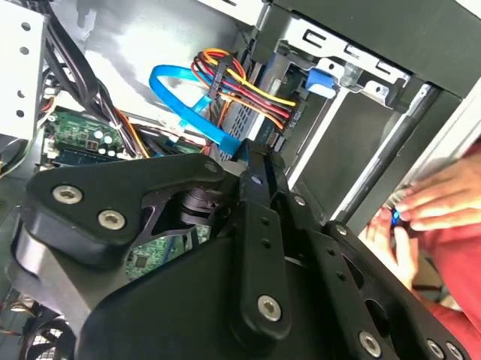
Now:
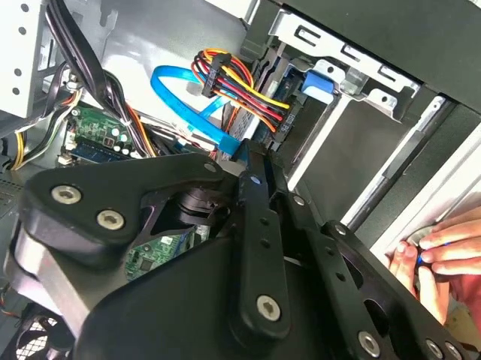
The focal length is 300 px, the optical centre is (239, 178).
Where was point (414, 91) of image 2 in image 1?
[405, 81]
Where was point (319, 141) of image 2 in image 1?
[320, 132]
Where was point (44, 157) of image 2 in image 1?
[22, 167]
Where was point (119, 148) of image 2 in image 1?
[104, 151]
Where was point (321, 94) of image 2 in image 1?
[324, 90]
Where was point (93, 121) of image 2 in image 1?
[72, 125]
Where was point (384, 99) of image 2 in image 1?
[378, 89]
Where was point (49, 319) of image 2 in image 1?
[52, 330]
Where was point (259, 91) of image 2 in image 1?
[257, 86]
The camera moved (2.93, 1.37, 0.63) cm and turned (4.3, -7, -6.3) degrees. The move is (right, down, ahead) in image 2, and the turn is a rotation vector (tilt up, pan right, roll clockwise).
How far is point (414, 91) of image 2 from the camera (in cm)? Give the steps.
Match in image 1: (405, 81)
Lens distortion: small
Without the rotation = (405, 81) rotated by (-4.3, 7, 6.3) degrees = (462, 120)
Parallax in x = 462 − 414 = 48 px
Pixels from centre = 462 − 239 = 223 px
Depth = (focal length × move right − pixels from centre × move ahead) / parallax = (300 × 2.93 − 223 × 0.63) / 48 = (879 − 140.49) / 48 = 738.51 / 48 = 15.4 cm
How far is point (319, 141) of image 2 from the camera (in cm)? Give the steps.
Match in image 1: (320, 132)
Lens distortion: small
Without the rotation = (320, 132) rotated by (-4.3, 7, 6.3) degrees = (364, 165)
Parallax in x = 364 − 319 = 45 px
Pixels from centre = 364 − 239 = 125 px
Depth = (focal length × move right − pixels from centre × move ahead) / parallax = (300 × 2.93 − 125 × 0.63) / 45 = (879 − 78.75) / 45 = 800.25 / 45 = 17.8 cm
